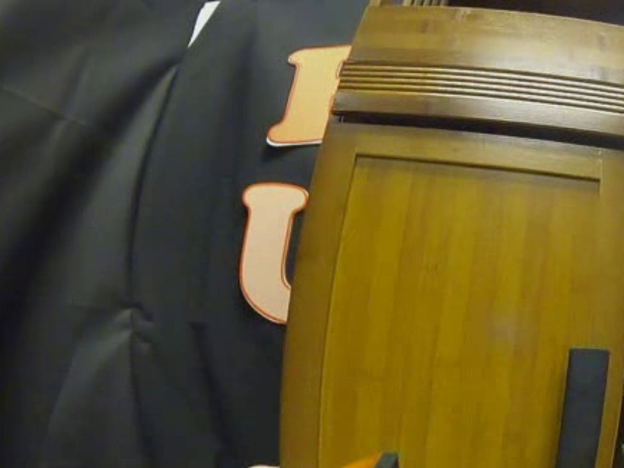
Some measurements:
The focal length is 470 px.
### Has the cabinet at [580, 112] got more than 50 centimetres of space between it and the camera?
no

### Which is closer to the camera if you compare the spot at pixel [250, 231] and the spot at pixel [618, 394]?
The spot at pixel [618, 394] is nearer the lens.

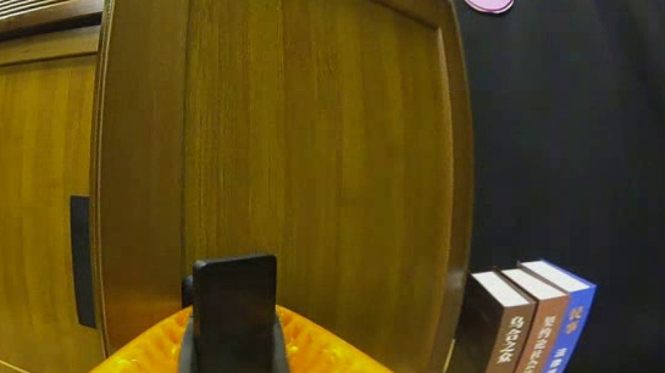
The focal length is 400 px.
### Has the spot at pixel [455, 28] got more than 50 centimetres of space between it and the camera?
no

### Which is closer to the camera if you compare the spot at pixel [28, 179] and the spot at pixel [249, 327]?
The spot at pixel [249, 327] is nearer the lens.

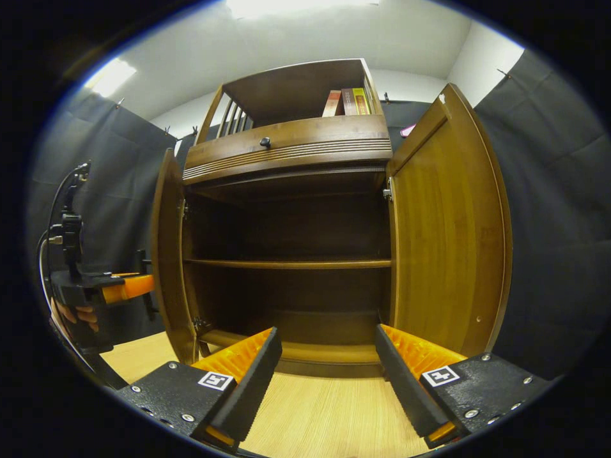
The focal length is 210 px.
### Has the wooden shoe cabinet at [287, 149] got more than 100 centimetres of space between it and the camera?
no

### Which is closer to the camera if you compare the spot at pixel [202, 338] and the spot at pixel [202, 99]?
The spot at pixel [202, 338] is nearer the lens.

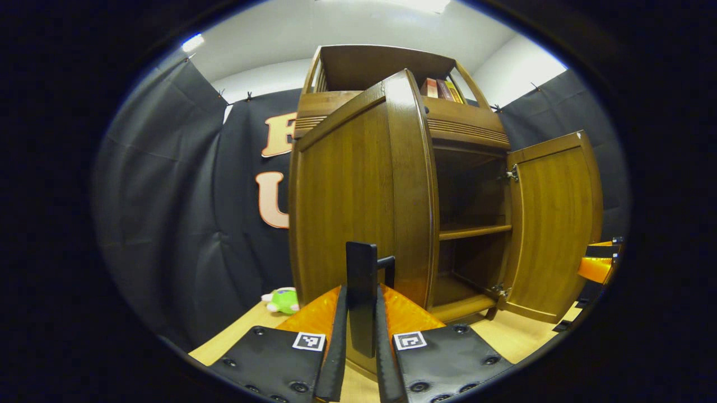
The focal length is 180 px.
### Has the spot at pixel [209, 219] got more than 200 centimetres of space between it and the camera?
no

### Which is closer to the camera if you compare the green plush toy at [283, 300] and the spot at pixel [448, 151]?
The spot at pixel [448, 151] is nearer the lens.

